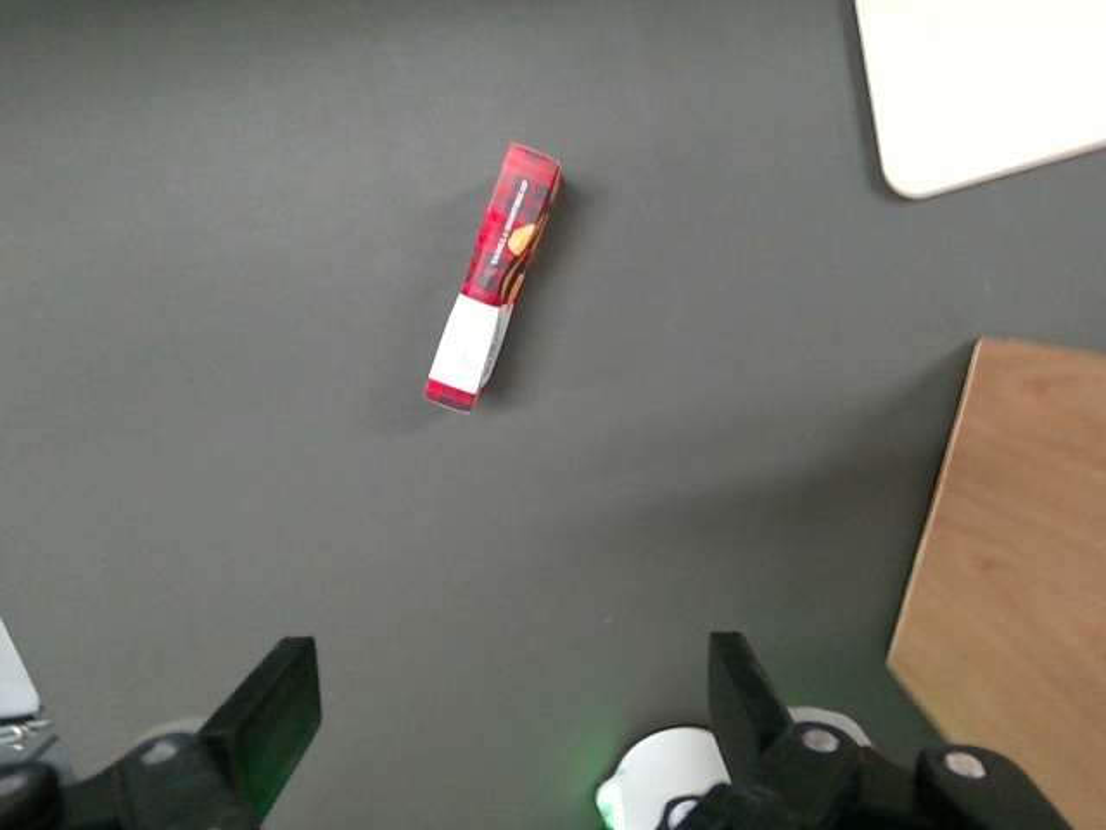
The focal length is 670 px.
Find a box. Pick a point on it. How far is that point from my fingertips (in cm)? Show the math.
Where the fingertips would meet: at (508, 639), depth ≈ 16.3 cm
Box: at (491, 277), depth ≈ 52.7 cm
Ahead = object depth - fingertip depth = 52.7 - 16.3 = 36.4 cm
Right of the fingertips ≈ -4.0 cm
Down from the fingertips ≈ -16.8 cm
Total distance = sqrt(ahead^2 + right^2 + down^2) = sqrt(36.4^2 + (-4.0)^2 + (-16.8)^2) = 40.3 cm
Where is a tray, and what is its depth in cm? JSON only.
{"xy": [985, 87], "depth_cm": 58.0}
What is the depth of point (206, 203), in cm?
61.1
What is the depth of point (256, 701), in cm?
11.9
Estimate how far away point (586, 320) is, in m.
0.636
